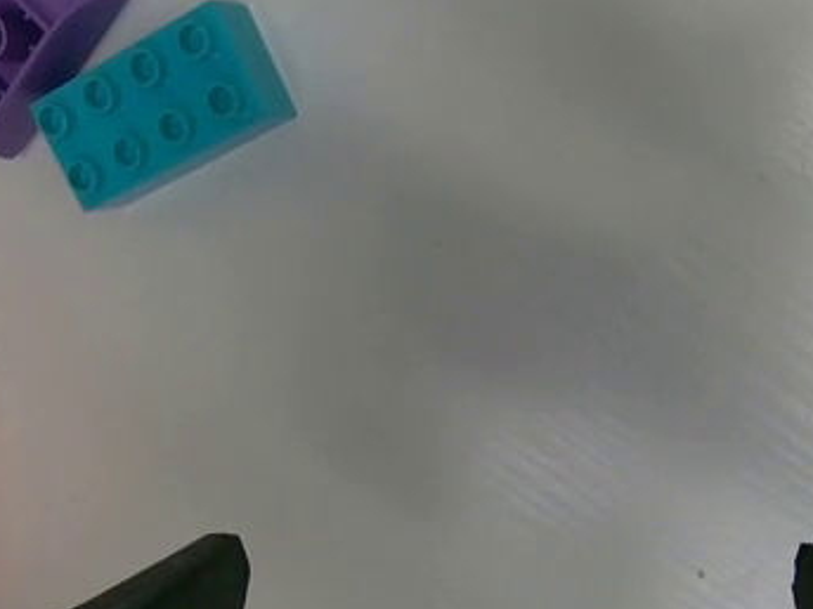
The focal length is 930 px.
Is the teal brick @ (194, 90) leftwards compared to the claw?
Yes.
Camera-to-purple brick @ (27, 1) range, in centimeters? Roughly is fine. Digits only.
24
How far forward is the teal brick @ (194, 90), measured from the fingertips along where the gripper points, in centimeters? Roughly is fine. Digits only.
14
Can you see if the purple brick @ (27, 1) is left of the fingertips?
Yes.
